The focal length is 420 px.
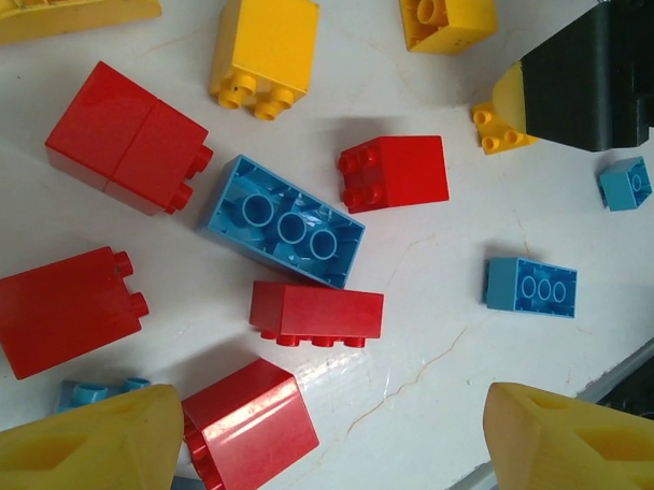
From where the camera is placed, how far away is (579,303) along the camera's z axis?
0.316m

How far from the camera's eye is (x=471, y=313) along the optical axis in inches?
10.05

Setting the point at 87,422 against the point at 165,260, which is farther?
the point at 165,260

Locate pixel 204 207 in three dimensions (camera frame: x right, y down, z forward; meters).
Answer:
(-0.051, -0.015, 0.175)

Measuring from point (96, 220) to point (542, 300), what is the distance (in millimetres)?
245

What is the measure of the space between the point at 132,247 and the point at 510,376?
23.9cm

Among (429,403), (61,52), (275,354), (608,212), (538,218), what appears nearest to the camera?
(61,52)

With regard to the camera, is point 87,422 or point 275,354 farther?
point 275,354

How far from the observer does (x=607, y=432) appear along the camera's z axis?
0.230 feet

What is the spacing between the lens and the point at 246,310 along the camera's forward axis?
18.3cm

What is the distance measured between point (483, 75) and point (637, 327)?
0.262 meters

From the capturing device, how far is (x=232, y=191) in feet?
0.550

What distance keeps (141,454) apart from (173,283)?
0.322 feet

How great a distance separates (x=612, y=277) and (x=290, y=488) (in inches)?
11.96

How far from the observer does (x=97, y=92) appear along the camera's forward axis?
0.128 metres

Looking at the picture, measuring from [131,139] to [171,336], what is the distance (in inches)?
3.06

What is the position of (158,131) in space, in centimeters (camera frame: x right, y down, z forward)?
(-5.5, -3.7, 13.7)

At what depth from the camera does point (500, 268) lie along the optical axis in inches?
9.94

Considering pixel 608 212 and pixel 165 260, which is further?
pixel 608 212

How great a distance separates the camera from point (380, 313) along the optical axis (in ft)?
0.592

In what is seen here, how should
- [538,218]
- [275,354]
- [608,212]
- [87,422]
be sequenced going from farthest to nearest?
[608,212] > [538,218] > [275,354] > [87,422]

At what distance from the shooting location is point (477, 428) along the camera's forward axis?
0.837 ft

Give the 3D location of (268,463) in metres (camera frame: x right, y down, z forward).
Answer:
(-0.021, 0.080, 0.153)
